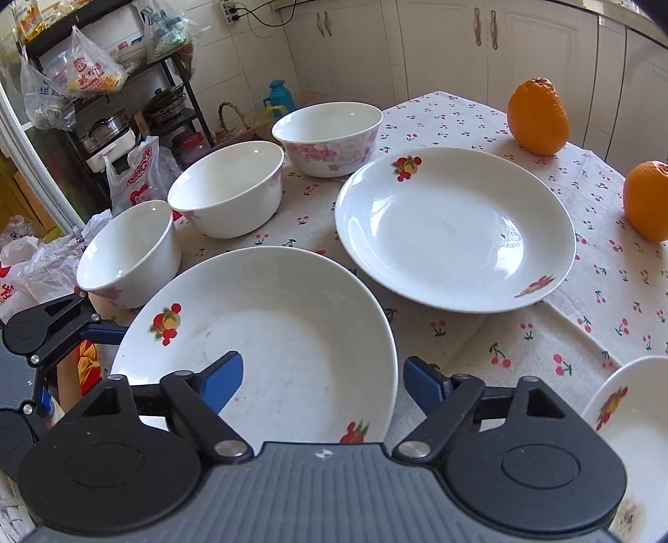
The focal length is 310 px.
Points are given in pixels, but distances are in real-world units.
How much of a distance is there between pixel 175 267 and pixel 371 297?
0.18 metres

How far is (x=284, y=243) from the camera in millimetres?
262

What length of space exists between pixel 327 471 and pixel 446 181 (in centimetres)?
27.3

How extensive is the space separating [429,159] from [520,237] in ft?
0.36

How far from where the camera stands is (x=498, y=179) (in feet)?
0.77

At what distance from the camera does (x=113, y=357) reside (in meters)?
0.22

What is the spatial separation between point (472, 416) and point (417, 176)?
0.24 m

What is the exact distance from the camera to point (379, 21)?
0.91 m

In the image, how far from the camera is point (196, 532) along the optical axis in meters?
0.03

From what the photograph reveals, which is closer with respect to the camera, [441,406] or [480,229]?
[441,406]

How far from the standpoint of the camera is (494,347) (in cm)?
17.0

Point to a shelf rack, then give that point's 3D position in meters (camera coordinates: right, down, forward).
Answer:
[168,125], at (-0.709, -0.738, 1.161)

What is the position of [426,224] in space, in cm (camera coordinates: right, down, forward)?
(8.5, -5.2, 24.4)

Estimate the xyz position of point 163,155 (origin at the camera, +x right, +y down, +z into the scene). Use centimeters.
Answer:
(-59.7, -49.0, 97.7)

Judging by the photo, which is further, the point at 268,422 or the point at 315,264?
the point at 315,264

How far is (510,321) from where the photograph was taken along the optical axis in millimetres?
177

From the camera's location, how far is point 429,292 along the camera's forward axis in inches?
7.95
